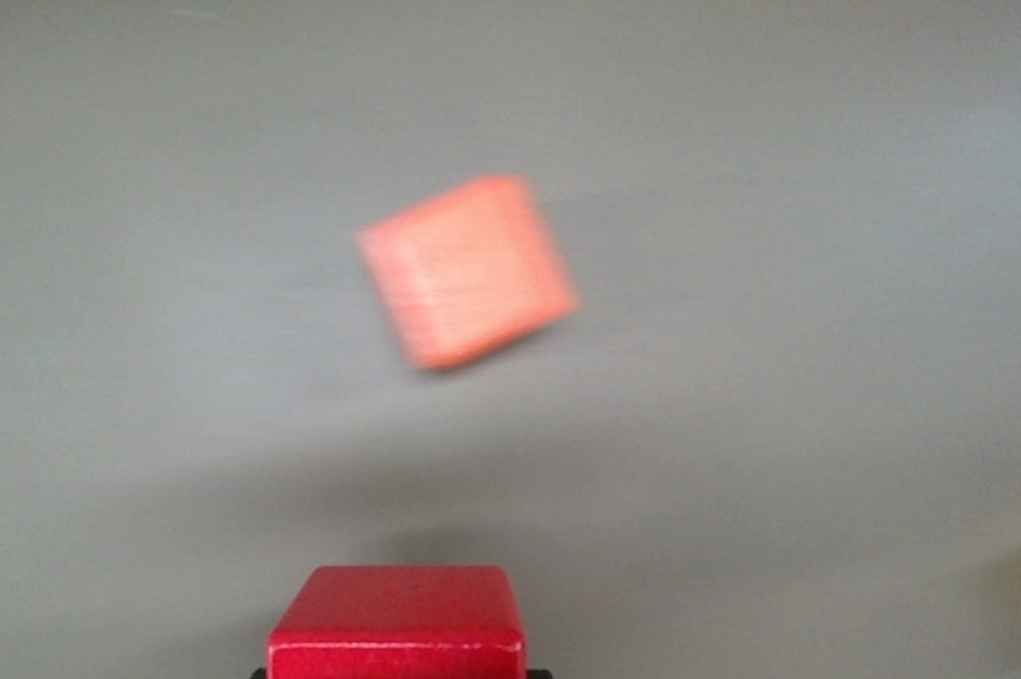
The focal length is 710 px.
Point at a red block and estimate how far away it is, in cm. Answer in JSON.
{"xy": [396, 661], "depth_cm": 13.7}
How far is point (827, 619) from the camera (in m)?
0.309
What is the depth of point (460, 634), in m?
0.138
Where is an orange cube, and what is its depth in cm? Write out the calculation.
Position in the image: (465, 265)
Endpoints: (435, 198), (501, 344)
Apparent size = sqrt((501 - 435)**2 + (344 - 198)**2) = 160 px
Actual size ~ 5.3 cm
Depth = focal length * actual size / apparent size = 710 * 5.3 / 160 = 23.5 cm
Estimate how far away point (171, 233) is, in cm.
26.7
